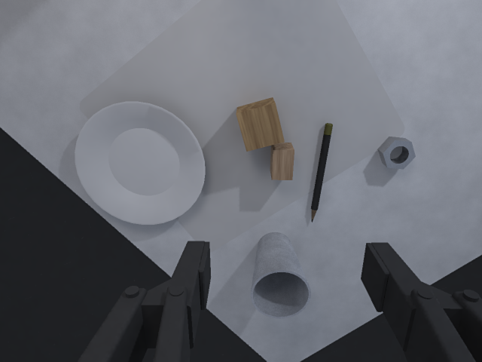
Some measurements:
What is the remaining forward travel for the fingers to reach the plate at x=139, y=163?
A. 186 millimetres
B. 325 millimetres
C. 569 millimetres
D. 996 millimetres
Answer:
B
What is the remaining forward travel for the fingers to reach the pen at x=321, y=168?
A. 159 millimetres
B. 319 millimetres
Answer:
B
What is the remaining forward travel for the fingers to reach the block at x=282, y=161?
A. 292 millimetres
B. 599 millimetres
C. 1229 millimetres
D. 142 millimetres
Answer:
A
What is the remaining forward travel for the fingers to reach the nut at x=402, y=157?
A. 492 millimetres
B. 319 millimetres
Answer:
B
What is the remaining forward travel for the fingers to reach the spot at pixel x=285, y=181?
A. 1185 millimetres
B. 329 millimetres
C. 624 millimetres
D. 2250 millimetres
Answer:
B
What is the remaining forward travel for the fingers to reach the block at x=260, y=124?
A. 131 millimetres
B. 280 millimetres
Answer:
B
